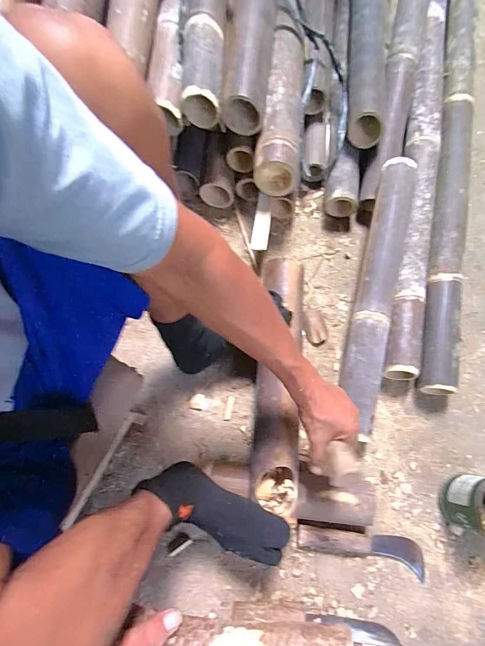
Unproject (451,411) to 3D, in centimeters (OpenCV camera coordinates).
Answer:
(41.4, 17.9, 58.3)

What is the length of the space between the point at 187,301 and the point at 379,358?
375mm

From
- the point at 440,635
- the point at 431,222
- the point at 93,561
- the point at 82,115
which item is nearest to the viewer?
the point at 82,115

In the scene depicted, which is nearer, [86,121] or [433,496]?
[86,121]

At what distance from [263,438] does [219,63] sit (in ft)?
2.11

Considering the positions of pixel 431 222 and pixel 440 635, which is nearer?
pixel 440 635

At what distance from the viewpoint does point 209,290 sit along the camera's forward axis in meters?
0.35

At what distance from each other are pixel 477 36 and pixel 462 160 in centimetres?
38.9

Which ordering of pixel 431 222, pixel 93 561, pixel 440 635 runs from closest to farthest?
pixel 93 561 → pixel 440 635 → pixel 431 222

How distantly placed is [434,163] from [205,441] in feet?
2.42

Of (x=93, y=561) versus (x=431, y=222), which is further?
(x=431, y=222)

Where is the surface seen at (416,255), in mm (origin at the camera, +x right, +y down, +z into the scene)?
(346, -126, 640)

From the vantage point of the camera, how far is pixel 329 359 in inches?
25.72

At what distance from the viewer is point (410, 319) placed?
59.3 centimetres

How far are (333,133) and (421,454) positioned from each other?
2.281ft

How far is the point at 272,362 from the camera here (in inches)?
15.78

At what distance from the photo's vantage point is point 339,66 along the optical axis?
2.559 feet

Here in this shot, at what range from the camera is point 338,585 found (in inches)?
19.59

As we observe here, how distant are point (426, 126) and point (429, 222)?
0.24 metres

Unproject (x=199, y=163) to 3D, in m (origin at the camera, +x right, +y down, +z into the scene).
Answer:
(-0.080, -0.311, 0.746)

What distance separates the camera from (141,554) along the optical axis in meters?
0.33

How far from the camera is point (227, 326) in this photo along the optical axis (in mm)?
375

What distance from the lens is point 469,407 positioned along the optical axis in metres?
0.58
